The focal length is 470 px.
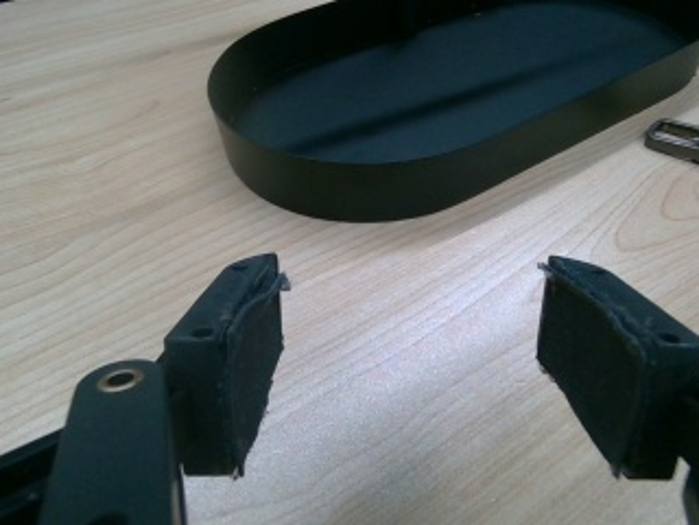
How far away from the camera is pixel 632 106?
233 mm

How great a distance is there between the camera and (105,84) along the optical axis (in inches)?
11.39

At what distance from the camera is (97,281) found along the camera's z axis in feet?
0.608

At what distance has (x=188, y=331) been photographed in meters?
0.073

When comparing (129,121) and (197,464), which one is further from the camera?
(129,121)

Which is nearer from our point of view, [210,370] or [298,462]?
[210,370]

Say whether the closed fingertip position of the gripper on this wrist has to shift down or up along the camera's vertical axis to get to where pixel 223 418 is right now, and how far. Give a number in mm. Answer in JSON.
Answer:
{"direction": "down", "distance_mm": 17}

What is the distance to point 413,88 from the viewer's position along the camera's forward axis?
264 mm

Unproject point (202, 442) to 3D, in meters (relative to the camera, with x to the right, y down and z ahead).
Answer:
(-0.023, 0.028, 0.074)

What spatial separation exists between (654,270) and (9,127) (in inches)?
12.60

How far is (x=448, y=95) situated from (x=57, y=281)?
0.207 meters

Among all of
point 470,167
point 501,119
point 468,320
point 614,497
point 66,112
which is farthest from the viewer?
point 66,112

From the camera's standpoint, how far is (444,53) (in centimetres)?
28.8

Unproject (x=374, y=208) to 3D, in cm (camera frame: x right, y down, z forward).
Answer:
(1.0, -2.2, 19.2)

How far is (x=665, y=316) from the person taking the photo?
0.243 ft

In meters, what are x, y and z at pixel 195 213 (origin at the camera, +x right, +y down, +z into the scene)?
(-0.067, -0.021, 0.208)

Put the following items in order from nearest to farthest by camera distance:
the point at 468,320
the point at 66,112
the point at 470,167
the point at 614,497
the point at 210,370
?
the point at 210,370 < the point at 614,497 < the point at 468,320 < the point at 470,167 < the point at 66,112

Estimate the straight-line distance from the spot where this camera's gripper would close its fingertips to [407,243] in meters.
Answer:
0.079

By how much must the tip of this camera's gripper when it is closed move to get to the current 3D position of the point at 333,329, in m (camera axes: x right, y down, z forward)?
(-0.020, 0.017, 0.053)

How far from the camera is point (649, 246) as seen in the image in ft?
0.594

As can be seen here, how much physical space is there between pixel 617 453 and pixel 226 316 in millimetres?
66

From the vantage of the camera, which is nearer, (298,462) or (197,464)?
(197,464)

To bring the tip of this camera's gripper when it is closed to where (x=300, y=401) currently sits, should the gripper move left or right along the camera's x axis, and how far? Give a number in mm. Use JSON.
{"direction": "left", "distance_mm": 30}

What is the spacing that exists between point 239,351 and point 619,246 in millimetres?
164

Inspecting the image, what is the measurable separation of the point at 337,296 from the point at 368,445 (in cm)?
5.6

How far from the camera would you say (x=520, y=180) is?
0.211 metres

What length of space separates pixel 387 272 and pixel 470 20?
0.227m
